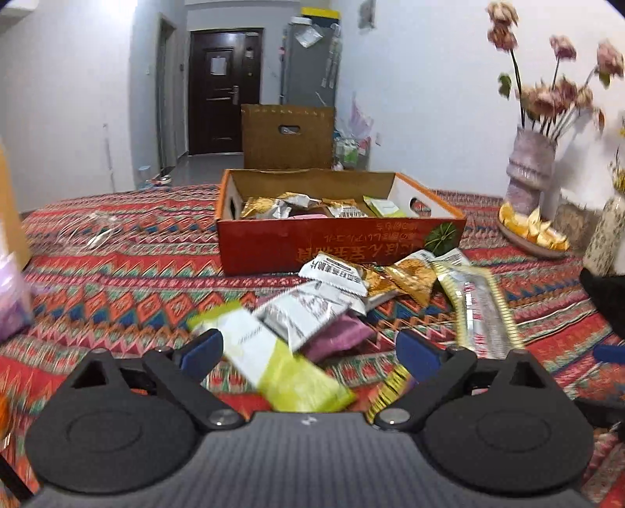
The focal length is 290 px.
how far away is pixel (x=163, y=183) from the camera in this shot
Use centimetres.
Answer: 257.6
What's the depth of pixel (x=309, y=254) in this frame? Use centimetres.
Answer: 33.2
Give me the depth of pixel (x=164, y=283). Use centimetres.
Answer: 30.4
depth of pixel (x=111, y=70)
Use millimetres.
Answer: 1686
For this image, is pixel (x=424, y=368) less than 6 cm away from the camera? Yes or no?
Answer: No
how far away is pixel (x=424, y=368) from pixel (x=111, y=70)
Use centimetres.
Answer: 292.3
